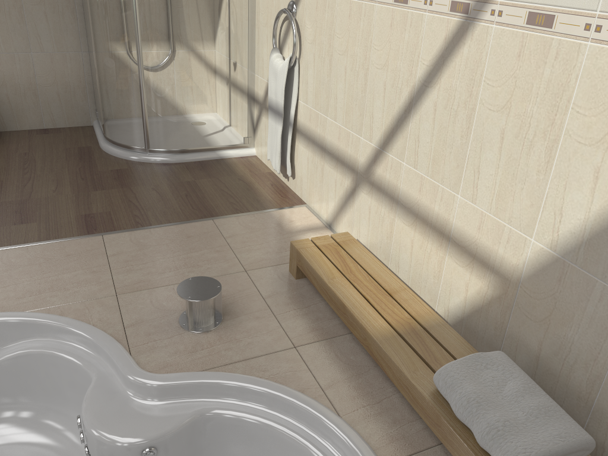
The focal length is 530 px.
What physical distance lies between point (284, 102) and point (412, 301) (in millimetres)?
1418

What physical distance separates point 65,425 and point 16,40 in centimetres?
259

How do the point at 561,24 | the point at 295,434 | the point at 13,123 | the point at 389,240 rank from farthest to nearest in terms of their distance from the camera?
the point at 13,123
the point at 389,240
the point at 295,434
the point at 561,24

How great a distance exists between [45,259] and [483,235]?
1681 millimetres

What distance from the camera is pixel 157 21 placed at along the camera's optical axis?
283 centimetres

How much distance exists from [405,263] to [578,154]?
840 millimetres

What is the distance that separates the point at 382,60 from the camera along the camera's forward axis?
75.9 inches

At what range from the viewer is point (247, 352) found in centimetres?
169

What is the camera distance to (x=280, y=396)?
1.52 metres

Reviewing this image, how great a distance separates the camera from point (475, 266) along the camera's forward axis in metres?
1.63

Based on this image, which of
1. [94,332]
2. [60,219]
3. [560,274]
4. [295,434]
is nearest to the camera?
[560,274]

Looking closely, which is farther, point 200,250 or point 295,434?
point 200,250

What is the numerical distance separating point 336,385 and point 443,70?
1.02 meters

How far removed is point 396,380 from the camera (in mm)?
1488

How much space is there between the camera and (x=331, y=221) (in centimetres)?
250

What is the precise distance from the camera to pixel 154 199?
2.70m

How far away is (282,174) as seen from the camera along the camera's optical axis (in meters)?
3.00

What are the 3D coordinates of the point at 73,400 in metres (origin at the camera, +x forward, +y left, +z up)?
(1.80, 0.79, -0.59)

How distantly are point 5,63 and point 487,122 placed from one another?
315cm

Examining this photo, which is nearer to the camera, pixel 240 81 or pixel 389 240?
pixel 389 240

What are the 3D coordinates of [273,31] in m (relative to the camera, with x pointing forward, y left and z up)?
(2.69, 0.16, 1.01)

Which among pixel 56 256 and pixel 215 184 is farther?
pixel 215 184

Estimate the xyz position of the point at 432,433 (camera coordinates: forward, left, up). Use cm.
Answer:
(144, -35, -56)
